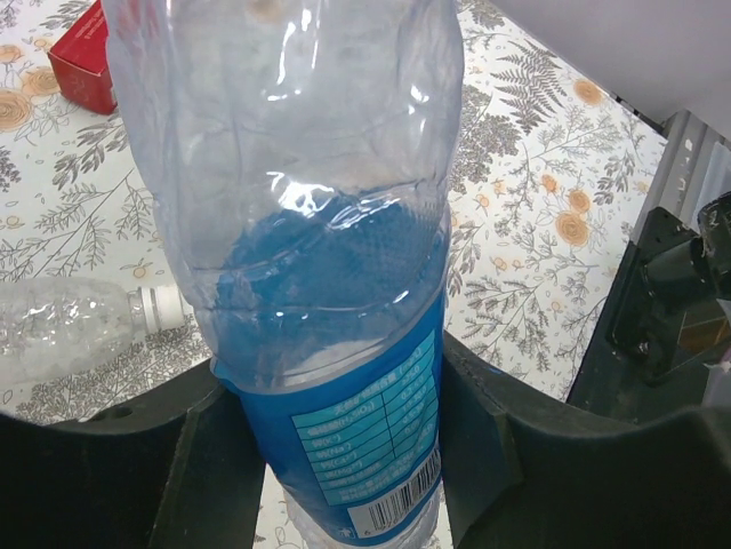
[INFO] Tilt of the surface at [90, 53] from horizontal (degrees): 3°
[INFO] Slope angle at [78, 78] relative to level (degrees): 87°
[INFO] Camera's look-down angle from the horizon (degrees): 62°
